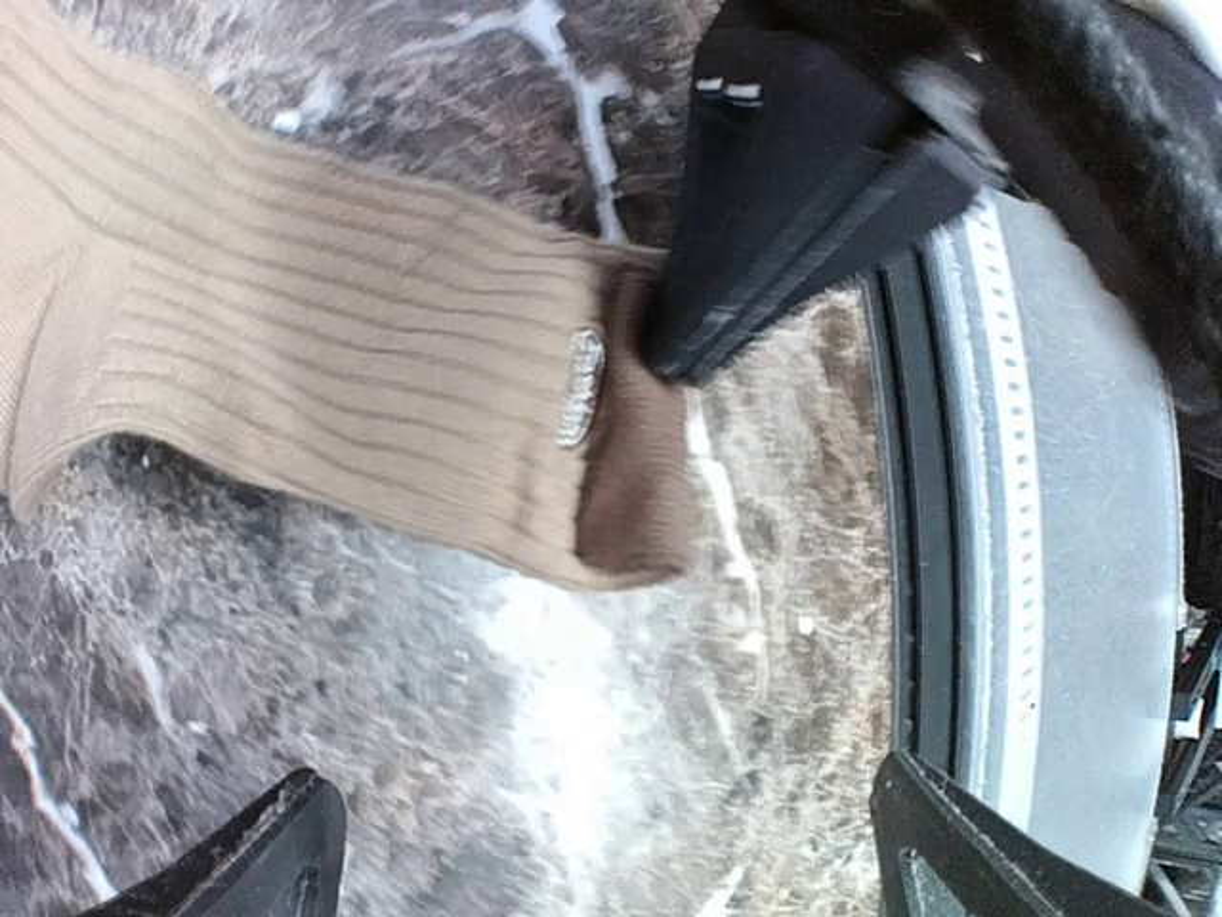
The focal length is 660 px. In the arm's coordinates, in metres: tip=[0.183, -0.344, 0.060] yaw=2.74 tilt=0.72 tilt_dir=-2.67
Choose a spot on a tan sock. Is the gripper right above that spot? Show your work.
Tan sock: pixel (367, 342)
Spot straight below the gripper: (501, 733)
Error right in the picture ≈ -0.030 m
Error up in the picture ≈ 0.081 m
Picture right, in the arm's axes = (cos(yaw), sin(yaw)) = (cos(2.74), sin(2.74)) = (-0.920, 0.391)
Picture up, in the arm's axes = (-sin(yaw), cos(yaw)) = (-0.391, -0.920)
Move = error right × picture right + error up × picture up = -0.030 × (-0.920, 0.391) + 0.081 × (-0.391, -0.920) = (-0.004, -0.086) m
Goal = tip + move = (0.183, -0.344) + (-0.004, -0.086) = (0.179, -0.430) m
Distance to move = √((-0.004)² + (-0.086)²) = 0.086 m
Lined up (within 0.02 m)? 0.086 ≥ 0.02, so no
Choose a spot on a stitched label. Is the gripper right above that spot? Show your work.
Stitched label: pixel (587, 352)
Spot straight below the gripper: (501, 733)
Error right in the picture ≈ 0.017 m
Error up in the picture ≈ 0.082 m
Picture right, in the arm's axes = (cos(yaw), sin(yaw)) = (cos(2.74), sin(2.74)) = (-0.920, 0.391)
Picture up, in the arm's axes = (-sin(yaw), cos(yaw)) = (-0.391, -0.920)
Move = error right × picture right + error up × picture up = 0.017 × (-0.920, 0.391) + 0.082 × (-0.391, -0.920) = (-0.048, -0.069) m
Goal = tip + move = (0.183, -0.344) + (-0.048, -0.069) = (0.135, -0.413) m
Distance to move = √((-0.048)² + (-0.069)²) = 0.084 m
Lined up (within 0.02 m)? 0.084 ≥ 0.02, so no
